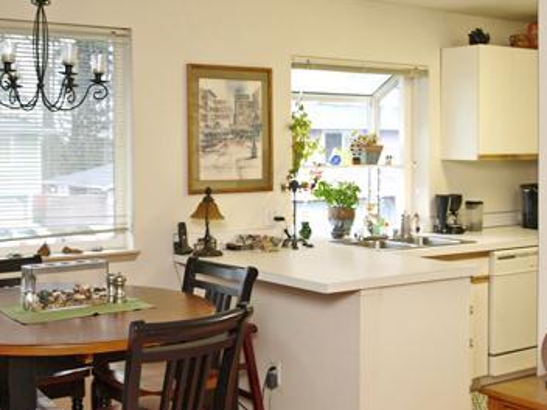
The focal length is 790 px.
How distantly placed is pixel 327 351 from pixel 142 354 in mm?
1660

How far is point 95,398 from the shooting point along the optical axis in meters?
3.12

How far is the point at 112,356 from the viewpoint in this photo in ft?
9.02

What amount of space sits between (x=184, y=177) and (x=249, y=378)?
1218 millimetres

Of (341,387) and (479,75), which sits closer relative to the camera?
(341,387)

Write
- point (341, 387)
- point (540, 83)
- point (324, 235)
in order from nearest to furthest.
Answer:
point (540, 83) < point (341, 387) < point (324, 235)

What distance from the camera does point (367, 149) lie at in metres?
5.36

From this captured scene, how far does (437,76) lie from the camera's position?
221 inches

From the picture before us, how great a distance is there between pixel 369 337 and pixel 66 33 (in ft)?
7.16

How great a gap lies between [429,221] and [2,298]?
3388 millimetres

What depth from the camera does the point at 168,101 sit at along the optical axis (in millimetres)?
4353

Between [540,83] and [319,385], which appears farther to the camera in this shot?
[319,385]

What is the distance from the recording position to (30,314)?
8.71 ft

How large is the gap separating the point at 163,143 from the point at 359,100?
1.72m

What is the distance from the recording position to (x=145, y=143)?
4273 mm

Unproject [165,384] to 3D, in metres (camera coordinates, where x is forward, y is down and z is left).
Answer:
(2.16, 0.50, 0.30)

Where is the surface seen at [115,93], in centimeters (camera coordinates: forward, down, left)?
(424, -60, 85)

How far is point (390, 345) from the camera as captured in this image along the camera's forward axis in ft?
11.6

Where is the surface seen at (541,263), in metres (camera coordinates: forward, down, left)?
(2.88, 0.21, -0.94)

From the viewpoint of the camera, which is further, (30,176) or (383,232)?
(383,232)

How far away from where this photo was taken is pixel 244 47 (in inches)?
183

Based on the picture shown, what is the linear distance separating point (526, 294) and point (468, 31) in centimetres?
192

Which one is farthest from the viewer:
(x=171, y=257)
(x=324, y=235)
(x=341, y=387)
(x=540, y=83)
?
(x=324, y=235)
